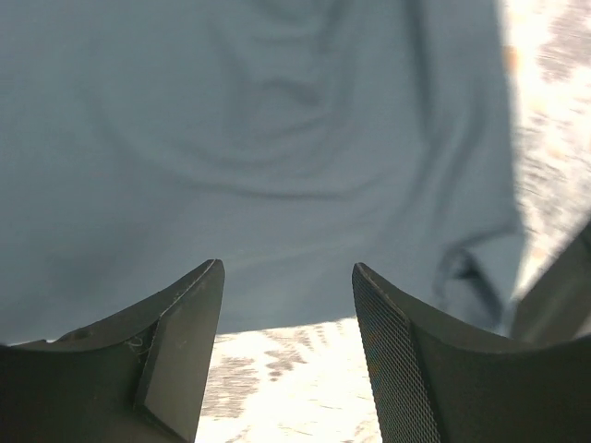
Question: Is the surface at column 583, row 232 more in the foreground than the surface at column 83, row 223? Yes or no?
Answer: No.

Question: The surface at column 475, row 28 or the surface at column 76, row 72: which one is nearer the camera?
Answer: The surface at column 76, row 72.

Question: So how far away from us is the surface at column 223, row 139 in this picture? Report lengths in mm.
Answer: Approx. 287 mm.

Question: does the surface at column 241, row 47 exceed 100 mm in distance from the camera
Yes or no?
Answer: Yes.

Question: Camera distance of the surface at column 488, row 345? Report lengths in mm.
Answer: Approx. 65 mm.

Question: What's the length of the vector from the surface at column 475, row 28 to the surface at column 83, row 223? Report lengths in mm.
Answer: Approx. 423 mm.

